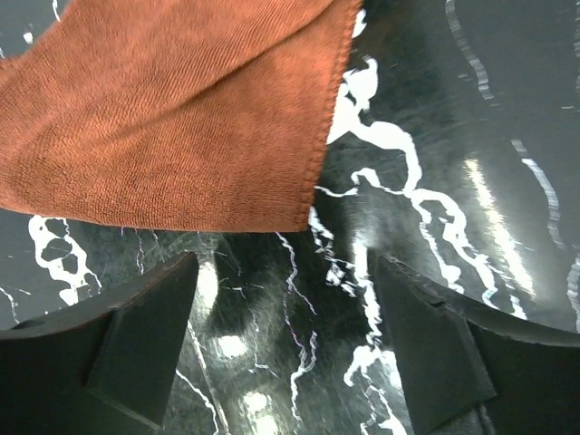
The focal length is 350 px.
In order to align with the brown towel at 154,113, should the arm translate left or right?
Confirmed: left.
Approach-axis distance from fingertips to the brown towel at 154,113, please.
About 6.1 cm along the axis.
